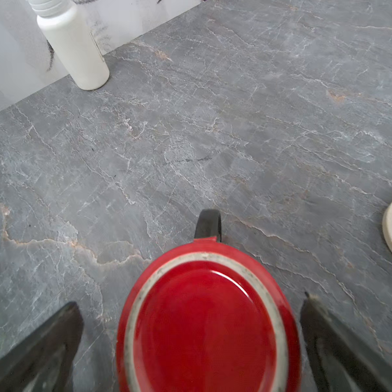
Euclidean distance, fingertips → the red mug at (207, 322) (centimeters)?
1 cm
